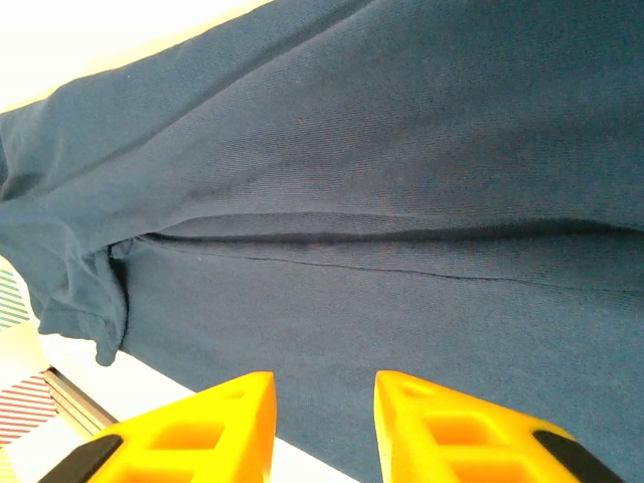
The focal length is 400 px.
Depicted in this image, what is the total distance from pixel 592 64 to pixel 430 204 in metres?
0.05

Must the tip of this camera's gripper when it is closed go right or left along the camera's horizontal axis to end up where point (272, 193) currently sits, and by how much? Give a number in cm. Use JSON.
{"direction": "left", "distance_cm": 2.1}

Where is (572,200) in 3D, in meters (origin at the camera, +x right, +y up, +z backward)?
(0.066, 0.011, -0.102)

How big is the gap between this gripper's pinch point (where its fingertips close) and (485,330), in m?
0.07

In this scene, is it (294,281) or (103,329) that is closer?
(294,281)

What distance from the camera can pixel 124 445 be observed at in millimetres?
61

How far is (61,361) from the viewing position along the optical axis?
515 millimetres

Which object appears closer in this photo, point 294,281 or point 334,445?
point 294,281

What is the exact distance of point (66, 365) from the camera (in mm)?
501

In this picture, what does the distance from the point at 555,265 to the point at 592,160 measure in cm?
3.0

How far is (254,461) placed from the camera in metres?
0.07

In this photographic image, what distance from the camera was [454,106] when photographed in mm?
114

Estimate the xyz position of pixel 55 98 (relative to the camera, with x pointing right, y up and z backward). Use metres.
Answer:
(-0.159, 0.088, -0.239)

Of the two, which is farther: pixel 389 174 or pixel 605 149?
pixel 389 174

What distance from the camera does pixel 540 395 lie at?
12.5cm

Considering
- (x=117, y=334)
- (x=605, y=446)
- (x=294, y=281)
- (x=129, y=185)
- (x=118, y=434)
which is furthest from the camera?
(x=117, y=334)

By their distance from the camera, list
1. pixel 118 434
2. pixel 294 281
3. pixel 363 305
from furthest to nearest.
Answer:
pixel 294 281 → pixel 363 305 → pixel 118 434

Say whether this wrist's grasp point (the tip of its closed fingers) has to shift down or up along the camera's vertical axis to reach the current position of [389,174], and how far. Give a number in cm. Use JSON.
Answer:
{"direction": "up", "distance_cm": 5.8}

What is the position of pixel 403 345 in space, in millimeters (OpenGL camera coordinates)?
(33, -40, -153)

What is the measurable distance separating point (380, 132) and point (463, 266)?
51 mm

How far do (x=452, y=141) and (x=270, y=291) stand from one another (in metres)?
0.11

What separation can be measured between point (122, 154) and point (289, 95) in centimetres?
12.2

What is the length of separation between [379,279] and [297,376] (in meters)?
0.08

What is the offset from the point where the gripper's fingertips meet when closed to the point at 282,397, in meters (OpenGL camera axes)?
(-0.021, -0.050, -0.123)

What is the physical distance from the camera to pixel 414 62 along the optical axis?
11.7 centimetres

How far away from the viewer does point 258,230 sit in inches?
7.31

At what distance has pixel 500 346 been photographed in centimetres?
12.8
